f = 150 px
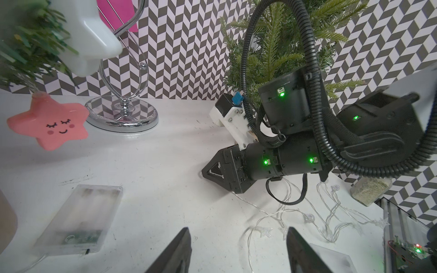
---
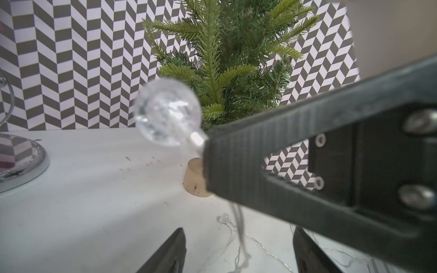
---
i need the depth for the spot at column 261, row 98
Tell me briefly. Roughly 23.3 centimetres from the viewpoint.
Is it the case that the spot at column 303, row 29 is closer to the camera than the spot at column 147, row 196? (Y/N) Y
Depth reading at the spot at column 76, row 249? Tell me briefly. I'd estimate 18.3 centimetres.
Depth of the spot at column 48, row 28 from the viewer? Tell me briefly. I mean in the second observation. Looks like 30.4 centimetres.
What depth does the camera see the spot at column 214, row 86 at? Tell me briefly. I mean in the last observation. Roughly 21.3 centimetres.
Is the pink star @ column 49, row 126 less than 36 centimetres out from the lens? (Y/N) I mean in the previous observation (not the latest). Y
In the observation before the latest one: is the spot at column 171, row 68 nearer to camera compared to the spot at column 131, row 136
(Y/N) N
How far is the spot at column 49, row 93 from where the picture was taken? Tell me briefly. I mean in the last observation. The camera is 33.9 centimetres from the spot at column 49, row 93.
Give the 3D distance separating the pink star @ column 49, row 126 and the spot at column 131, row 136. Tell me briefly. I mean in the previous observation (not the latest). That's roughly 19.1 centimetres.
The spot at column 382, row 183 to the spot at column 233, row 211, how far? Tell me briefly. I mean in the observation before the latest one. Close to 40.7 centimetres.
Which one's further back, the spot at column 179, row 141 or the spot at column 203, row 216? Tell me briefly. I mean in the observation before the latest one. Looks like the spot at column 179, row 141.
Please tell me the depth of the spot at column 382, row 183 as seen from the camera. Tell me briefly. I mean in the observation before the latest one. Roughly 38.9 centimetres from the viewpoint.
